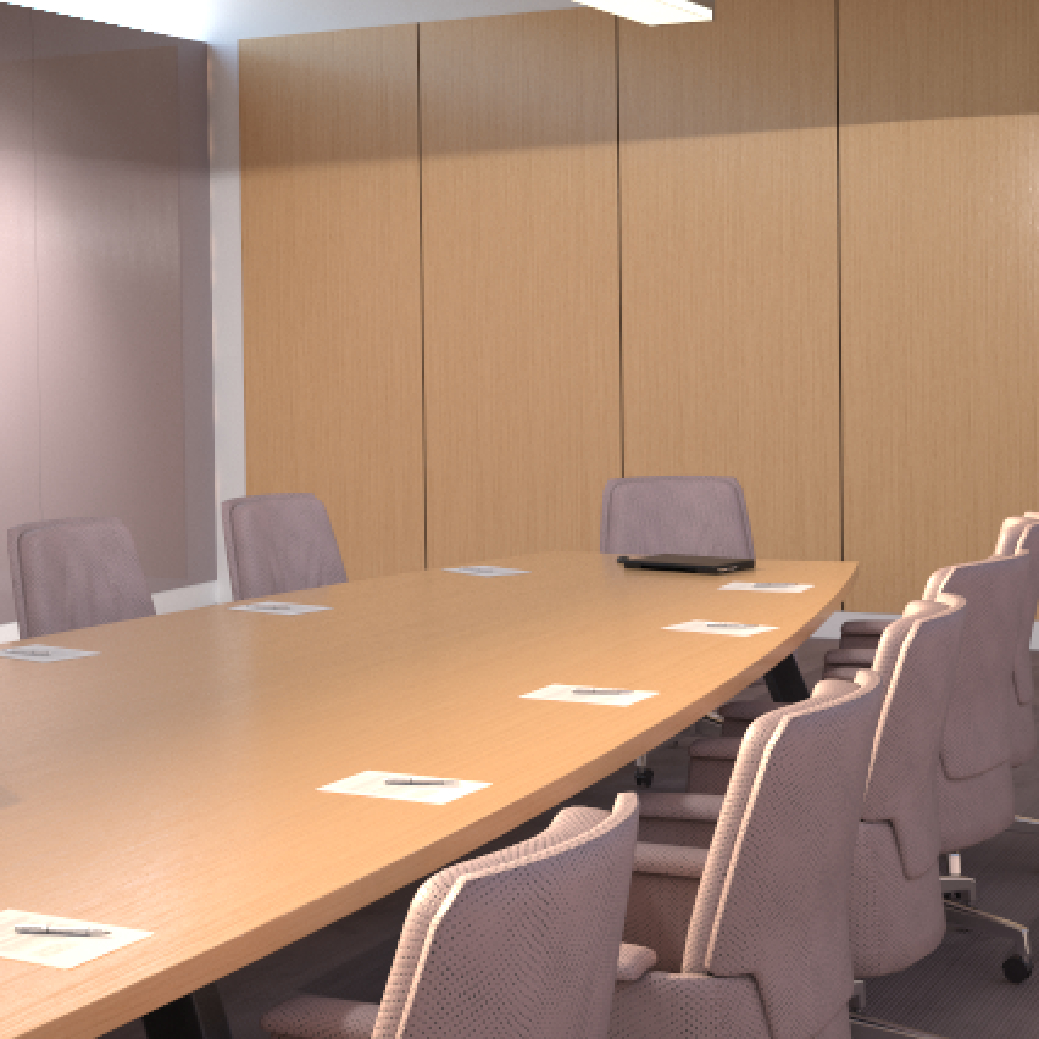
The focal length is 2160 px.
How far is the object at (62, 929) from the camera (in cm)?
262.0
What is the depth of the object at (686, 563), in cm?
645.1
